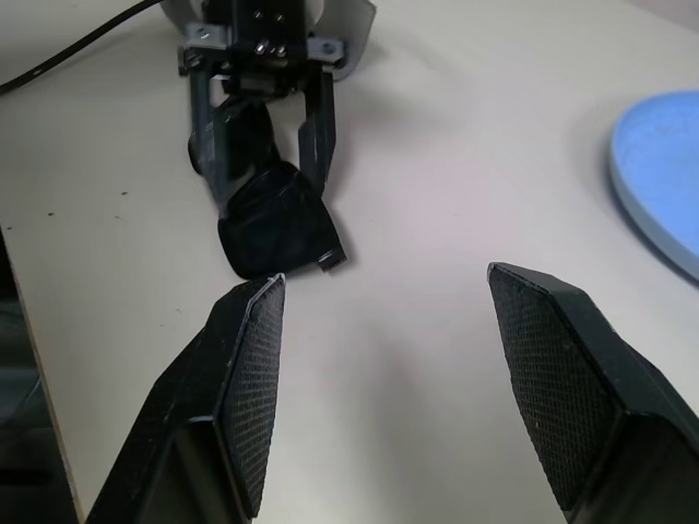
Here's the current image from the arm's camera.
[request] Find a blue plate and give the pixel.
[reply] (661, 164)
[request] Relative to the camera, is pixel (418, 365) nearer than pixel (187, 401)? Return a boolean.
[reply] false
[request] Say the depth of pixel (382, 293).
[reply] about 21.4 cm
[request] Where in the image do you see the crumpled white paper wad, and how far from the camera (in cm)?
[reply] I can't spot any crumpled white paper wad.
